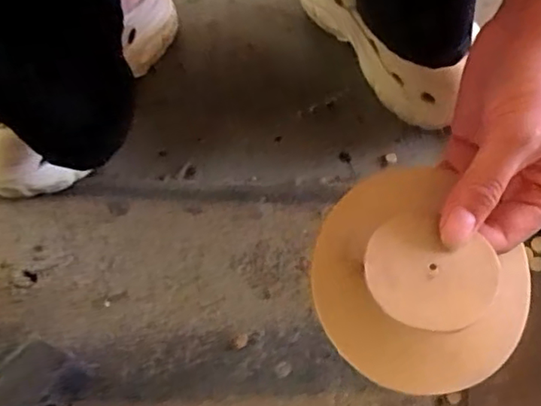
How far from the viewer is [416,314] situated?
23.1 centimetres

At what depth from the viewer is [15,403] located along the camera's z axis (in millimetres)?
391

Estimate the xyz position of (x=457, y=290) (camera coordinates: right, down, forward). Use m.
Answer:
(0.079, 0.037, 0.235)

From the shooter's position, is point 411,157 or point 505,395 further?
point 411,157

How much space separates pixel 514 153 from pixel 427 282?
2.69 inches

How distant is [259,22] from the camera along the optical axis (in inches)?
24.62

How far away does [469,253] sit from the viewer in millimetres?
245

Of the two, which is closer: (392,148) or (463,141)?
(463,141)

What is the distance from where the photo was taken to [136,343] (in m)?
0.439

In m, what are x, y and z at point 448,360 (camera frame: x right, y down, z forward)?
(0.083, 0.073, 0.258)

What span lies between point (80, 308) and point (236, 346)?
117 millimetres

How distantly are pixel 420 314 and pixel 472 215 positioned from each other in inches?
1.99

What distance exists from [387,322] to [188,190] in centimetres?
28.3

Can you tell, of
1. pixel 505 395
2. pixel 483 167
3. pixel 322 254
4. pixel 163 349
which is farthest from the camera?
pixel 163 349

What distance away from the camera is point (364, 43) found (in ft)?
1.776

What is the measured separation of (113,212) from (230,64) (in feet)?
0.637

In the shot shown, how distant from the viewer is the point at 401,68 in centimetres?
51.0

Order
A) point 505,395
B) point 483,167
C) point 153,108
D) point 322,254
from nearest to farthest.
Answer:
point 483,167 → point 322,254 → point 505,395 → point 153,108

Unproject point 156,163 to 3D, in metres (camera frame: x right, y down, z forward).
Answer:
(-0.095, -0.035, 0.536)

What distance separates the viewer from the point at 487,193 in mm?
242

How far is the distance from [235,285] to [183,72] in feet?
0.814

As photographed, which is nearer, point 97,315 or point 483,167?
point 483,167

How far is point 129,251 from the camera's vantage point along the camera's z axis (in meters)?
0.480
